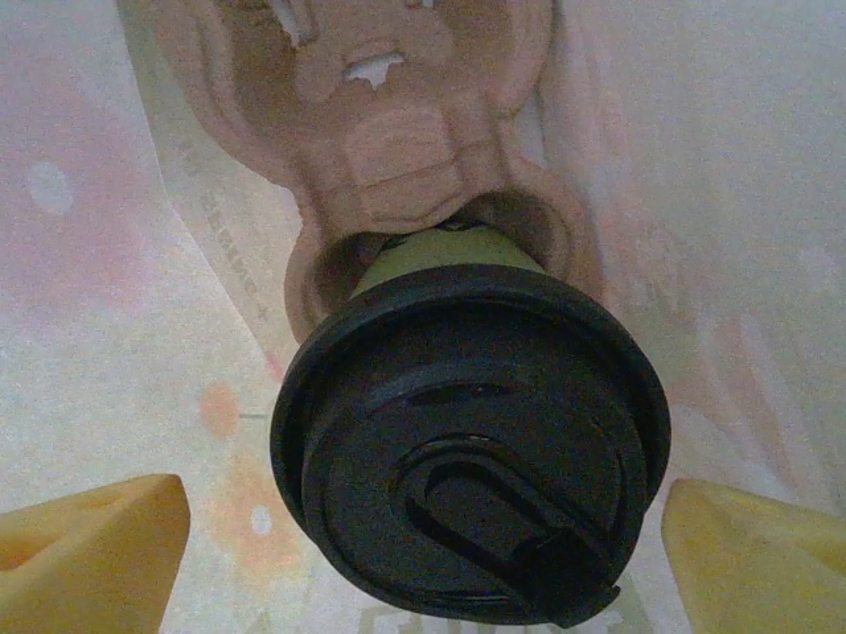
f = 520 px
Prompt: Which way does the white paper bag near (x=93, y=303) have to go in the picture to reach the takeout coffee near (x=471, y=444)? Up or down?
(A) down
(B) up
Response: A

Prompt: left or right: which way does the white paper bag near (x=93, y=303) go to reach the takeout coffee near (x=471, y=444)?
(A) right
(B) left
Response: A

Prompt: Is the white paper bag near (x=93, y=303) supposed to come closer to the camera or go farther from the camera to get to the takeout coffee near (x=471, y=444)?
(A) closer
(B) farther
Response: A

